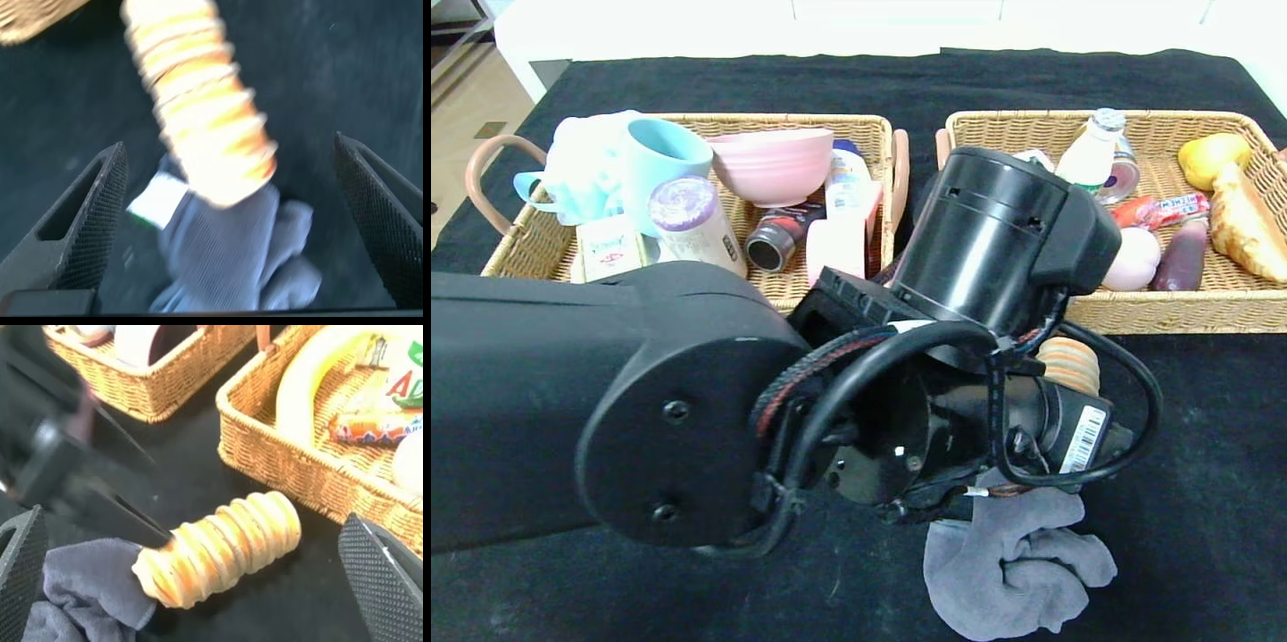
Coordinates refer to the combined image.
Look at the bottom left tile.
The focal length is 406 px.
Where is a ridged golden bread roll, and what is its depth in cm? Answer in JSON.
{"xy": [218, 549], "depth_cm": 29.9}
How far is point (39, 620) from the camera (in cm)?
30.7
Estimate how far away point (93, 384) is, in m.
0.462
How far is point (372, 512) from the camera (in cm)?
31.5
